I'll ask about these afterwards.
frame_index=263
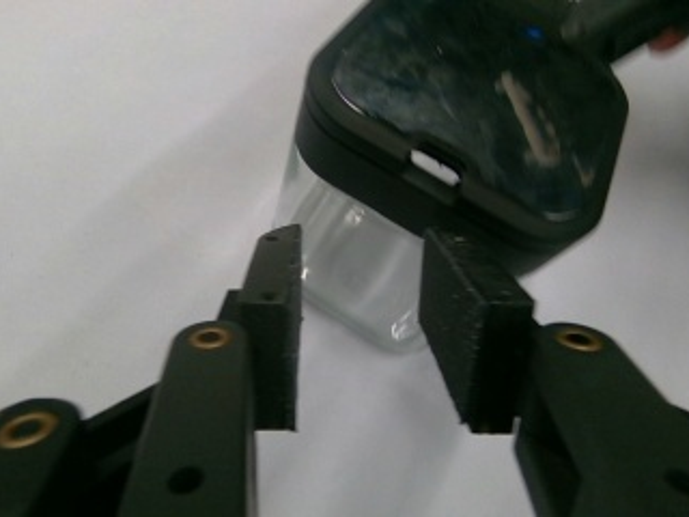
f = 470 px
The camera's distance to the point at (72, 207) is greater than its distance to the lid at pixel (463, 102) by 4.5cm.
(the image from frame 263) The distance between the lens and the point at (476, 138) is 11.3cm.
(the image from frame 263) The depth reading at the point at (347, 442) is 14.8cm.
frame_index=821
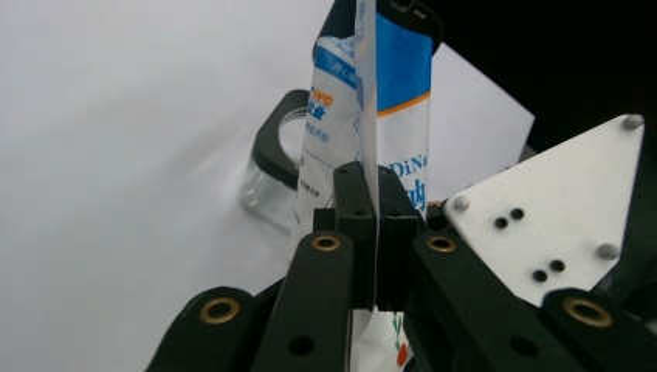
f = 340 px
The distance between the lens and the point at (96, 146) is 25.1cm.
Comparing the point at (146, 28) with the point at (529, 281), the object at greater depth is the point at (146, 28).
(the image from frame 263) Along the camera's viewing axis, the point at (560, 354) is 7.0cm out.
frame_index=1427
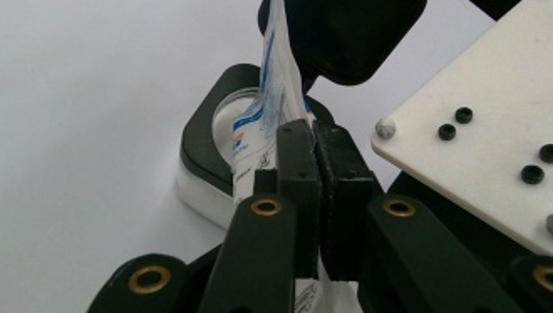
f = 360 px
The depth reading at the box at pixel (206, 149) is 18.2cm.
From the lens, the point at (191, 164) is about 18.1cm away.
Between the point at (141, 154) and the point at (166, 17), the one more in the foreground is the point at (141, 154).
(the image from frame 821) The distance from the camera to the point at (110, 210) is 23.3cm.
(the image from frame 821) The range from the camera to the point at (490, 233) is 12.5cm.
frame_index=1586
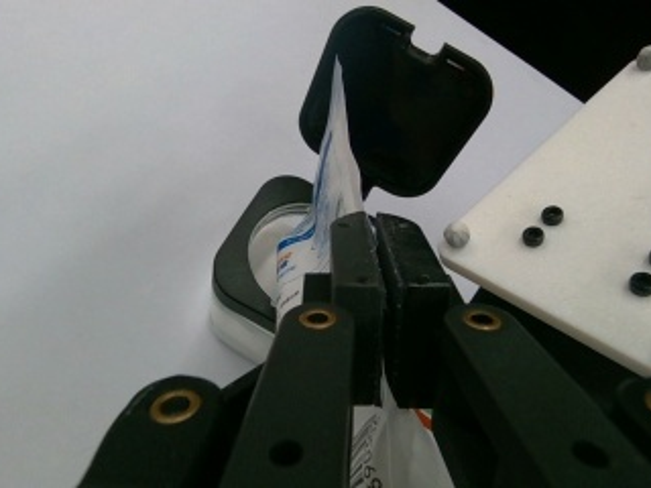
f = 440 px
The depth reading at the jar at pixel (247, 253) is 19.5cm.
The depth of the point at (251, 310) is 18.5cm.
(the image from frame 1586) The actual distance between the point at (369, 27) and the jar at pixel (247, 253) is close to 10.6cm.
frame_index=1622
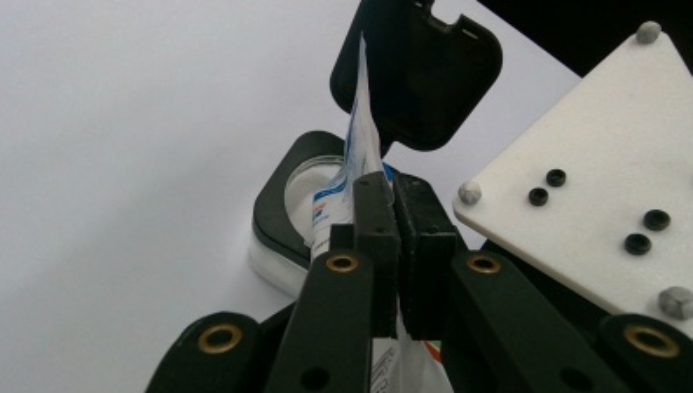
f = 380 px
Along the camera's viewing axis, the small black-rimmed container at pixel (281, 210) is 18.8cm out.
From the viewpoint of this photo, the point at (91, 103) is 27.3cm away.
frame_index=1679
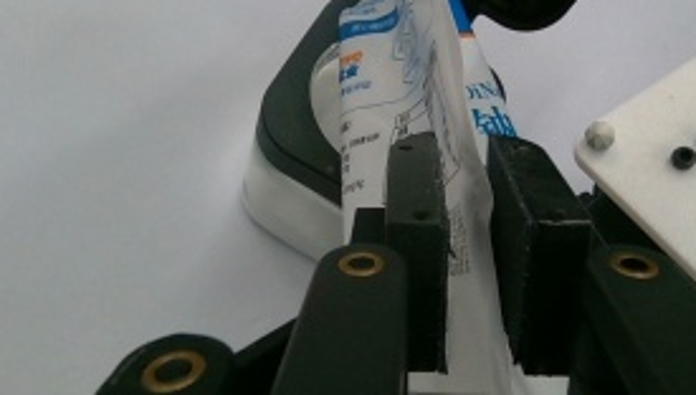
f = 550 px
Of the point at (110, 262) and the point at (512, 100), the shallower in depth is the point at (110, 262).
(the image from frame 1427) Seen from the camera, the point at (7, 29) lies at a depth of 25.9cm.
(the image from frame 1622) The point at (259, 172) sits 28.4cm from the camera.
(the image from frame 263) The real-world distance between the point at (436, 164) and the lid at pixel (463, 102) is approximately 2.0cm.
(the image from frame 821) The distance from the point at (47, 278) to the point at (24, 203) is 5.4cm.
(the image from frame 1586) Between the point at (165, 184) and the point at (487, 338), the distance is 26.3cm.
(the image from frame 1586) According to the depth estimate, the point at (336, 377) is 6.1cm from the camera.
